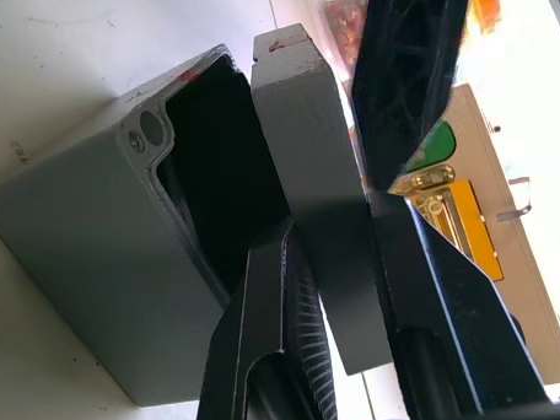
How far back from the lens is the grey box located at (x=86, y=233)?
9.6 cm
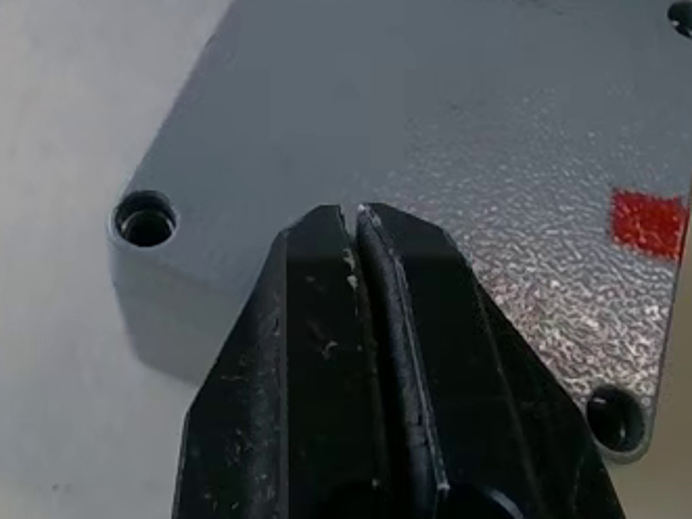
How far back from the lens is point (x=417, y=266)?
8.0 cm
